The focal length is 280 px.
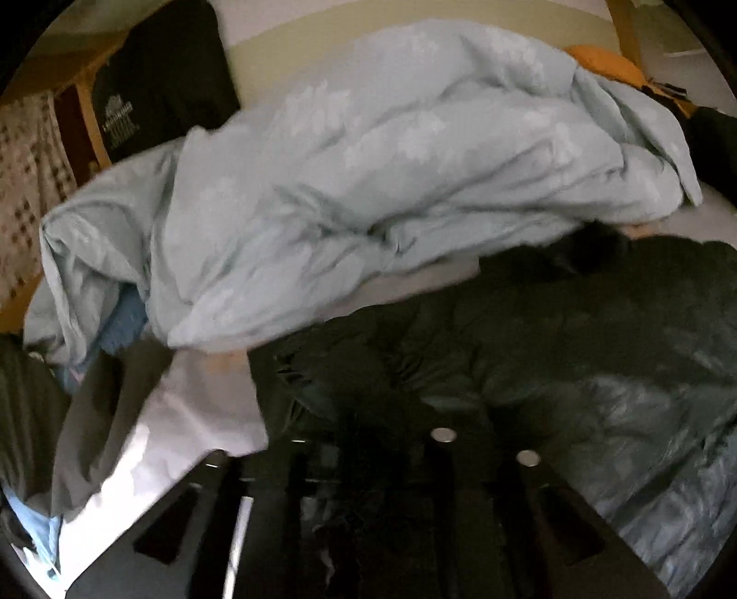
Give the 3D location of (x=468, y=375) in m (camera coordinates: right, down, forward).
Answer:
(0.054, 0.036, 0.140)

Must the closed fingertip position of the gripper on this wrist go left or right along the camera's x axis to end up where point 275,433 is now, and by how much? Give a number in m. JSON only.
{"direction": "left", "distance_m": 0.050}

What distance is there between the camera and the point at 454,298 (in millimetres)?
184

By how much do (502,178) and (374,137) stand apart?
14.4cm

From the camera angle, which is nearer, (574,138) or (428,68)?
(574,138)

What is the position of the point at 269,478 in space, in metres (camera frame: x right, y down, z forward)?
(-0.028, 0.049, 0.067)

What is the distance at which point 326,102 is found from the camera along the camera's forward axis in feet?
0.967

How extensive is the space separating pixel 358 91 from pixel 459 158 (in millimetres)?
171

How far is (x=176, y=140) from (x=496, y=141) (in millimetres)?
594

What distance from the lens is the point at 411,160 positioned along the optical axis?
25.7 centimetres

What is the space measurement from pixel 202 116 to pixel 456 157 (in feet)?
2.354

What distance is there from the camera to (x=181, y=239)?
33.7cm

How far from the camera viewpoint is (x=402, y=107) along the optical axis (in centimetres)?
28.9

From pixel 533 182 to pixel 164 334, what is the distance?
0.499 m

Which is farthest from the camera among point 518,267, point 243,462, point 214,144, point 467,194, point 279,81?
point 279,81

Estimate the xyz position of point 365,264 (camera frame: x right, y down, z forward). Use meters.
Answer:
(-0.001, -0.047, 0.308)

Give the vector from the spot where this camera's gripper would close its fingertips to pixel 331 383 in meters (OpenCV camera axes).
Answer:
(-0.017, 0.003, 0.008)

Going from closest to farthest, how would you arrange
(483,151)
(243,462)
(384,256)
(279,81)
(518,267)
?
(243,462) < (518,267) < (483,151) < (384,256) < (279,81)

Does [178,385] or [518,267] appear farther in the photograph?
[178,385]

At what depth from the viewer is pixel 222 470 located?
0.067m

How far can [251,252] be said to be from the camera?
27.1 centimetres

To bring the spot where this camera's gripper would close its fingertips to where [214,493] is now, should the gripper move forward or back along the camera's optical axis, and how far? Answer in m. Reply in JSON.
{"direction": "back", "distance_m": 0.074}

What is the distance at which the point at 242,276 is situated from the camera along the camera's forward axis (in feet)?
0.870

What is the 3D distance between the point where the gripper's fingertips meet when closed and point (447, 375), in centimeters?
4.5

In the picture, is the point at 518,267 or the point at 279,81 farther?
the point at 279,81

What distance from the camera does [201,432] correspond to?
0.663 ft

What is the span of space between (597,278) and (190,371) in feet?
1.305
